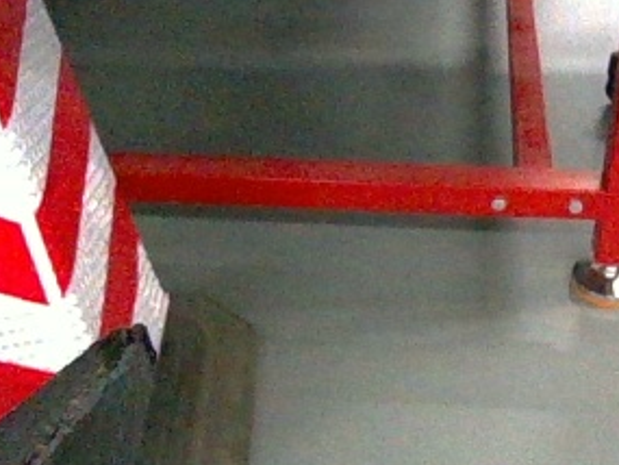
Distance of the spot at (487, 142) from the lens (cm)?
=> 124.4cm
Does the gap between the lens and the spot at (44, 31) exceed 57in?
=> no
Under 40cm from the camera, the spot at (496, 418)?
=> no
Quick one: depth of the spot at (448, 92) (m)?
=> 1.379m
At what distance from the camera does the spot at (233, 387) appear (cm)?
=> 86.7cm
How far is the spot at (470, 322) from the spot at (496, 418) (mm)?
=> 133mm
